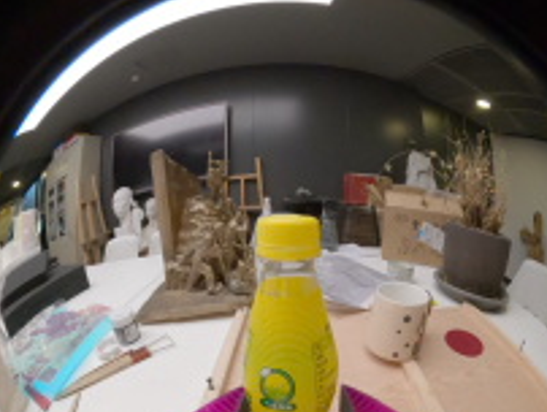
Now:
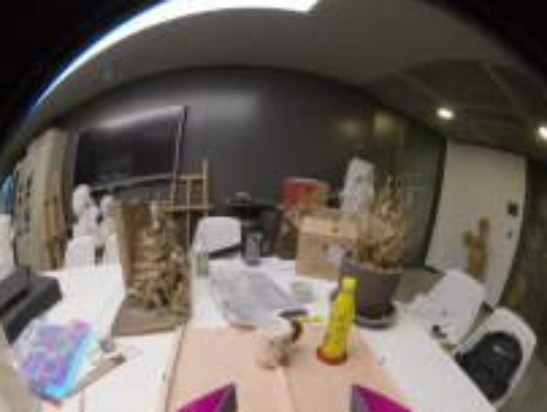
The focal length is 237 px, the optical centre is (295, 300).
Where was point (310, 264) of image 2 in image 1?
[399, 245]
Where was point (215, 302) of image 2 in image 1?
hidden
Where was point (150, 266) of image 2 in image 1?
[200, 235]
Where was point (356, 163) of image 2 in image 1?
[414, 157]
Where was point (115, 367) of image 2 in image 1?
[132, 364]
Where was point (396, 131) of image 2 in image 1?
[442, 126]
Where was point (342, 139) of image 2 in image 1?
[392, 137]
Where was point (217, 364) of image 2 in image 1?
hidden
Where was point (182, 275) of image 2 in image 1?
[244, 253]
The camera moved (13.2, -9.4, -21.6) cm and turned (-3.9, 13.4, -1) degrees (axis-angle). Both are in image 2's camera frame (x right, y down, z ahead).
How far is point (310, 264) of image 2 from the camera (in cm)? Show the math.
In image 1: (399, 245)
Lens distortion: too large to triangulate
Depth by eye ≈ 109.9 cm
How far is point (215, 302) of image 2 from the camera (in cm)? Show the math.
In image 1: hidden, so can't triangulate
Depth by eye ≈ 82.4 cm
